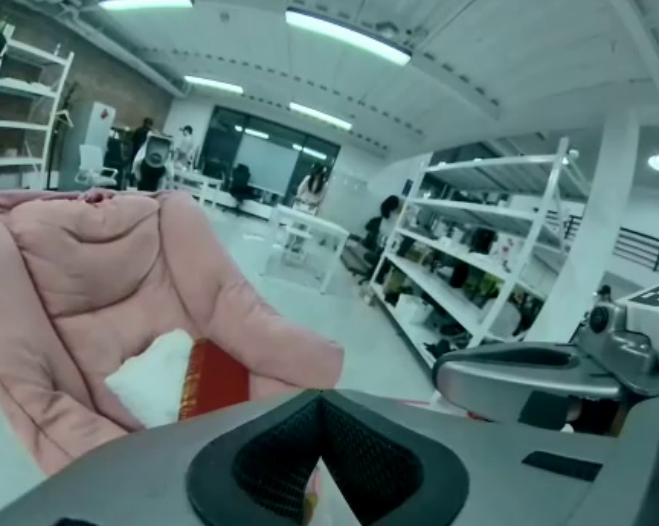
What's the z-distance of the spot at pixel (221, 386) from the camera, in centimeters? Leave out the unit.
42.4

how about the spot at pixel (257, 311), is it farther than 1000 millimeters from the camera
no

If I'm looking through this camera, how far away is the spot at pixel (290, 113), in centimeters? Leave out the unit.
492.9

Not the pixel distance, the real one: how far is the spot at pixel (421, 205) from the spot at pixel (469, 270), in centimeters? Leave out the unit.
130.8

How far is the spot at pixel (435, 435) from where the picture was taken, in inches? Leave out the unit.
2.3

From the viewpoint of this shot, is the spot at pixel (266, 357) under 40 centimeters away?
no

